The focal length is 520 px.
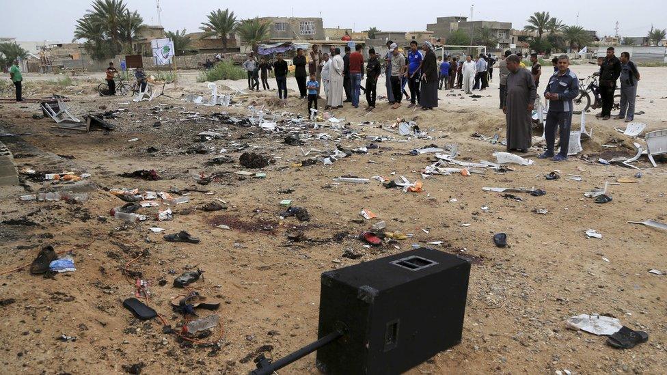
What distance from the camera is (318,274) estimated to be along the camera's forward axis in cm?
416

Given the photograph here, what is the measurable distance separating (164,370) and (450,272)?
1.67 metres

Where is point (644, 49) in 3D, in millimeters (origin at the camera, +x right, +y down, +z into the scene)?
(26830, -11924, 44562)

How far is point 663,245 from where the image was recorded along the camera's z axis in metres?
4.82

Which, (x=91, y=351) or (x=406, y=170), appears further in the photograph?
(x=406, y=170)

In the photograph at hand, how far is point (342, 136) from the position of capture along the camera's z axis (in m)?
11.0

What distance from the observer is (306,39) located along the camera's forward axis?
57406 mm

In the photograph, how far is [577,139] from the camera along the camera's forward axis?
878 cm

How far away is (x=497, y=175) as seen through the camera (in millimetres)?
7527

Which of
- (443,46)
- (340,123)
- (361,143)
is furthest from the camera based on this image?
(443,46)

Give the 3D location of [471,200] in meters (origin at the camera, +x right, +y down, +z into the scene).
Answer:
(1.69, 0.16, 6.29)

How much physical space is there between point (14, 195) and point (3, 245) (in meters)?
1.73

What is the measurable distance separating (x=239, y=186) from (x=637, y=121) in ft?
25.6

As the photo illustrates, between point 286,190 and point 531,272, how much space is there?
11.0 ft

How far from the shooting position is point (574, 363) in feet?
10.00

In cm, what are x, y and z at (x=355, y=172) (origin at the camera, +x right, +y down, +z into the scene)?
(33, -22, 771)

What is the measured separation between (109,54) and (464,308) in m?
49.0

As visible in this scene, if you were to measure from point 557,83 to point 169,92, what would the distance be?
1786 centimetres

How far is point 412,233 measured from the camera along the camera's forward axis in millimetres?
5199

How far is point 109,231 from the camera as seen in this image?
15.0ft

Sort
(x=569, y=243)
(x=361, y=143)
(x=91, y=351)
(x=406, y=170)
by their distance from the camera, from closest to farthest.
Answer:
(x=91, y=351) < (x=569, y=243) < (x=406, y=170) < (x=361, y=143)

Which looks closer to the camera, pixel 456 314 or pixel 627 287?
pixel 456 314

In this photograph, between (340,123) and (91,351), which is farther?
(340,123)
